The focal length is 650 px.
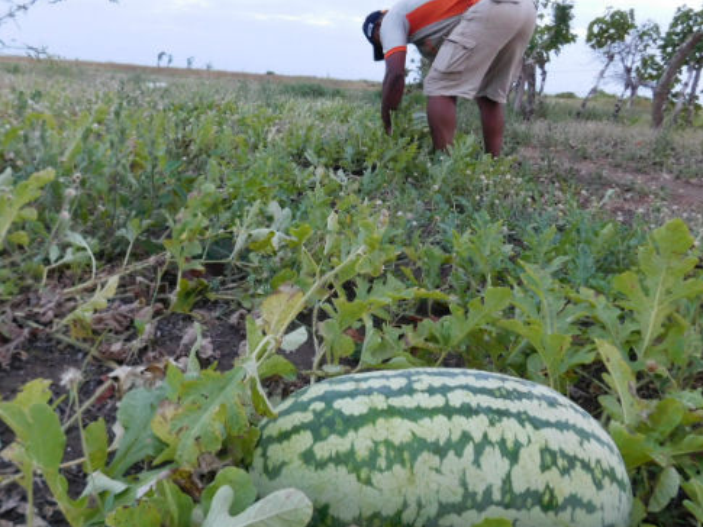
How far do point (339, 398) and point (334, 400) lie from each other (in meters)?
0.01

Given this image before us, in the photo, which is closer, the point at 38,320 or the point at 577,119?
the point at 38,320

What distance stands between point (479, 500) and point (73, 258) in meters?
1.64

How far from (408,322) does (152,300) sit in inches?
37.7

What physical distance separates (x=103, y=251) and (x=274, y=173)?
1.38 metres

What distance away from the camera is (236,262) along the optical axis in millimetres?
2523

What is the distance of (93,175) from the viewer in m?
2.75

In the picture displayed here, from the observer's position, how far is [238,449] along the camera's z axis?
1.42 meters

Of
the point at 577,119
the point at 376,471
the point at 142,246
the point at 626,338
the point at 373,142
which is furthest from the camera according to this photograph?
the point at 577,119

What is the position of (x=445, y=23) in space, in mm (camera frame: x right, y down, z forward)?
(833, -2128, 5807)

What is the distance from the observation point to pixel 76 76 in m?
5.20

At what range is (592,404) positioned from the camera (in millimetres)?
2129

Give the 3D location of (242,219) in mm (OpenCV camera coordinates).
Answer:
(-479, -194, 2847)

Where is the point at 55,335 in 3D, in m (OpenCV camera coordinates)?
(-0.93, 0.22, 2.00)

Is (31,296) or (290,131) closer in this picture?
(31,296)

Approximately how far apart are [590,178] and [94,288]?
470 cm

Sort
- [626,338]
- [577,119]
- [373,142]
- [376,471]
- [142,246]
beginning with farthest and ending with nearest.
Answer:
1. [577,119]
2. [373,142]
3. [142,246]
4. [626,338]
5. [376,471]

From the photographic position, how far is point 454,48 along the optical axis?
18.0ft

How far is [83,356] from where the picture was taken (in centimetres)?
198

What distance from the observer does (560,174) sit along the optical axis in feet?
18.5

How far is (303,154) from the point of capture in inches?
194

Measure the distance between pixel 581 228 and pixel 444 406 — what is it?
182 centimetres

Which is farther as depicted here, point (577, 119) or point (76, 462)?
point (577, 119)
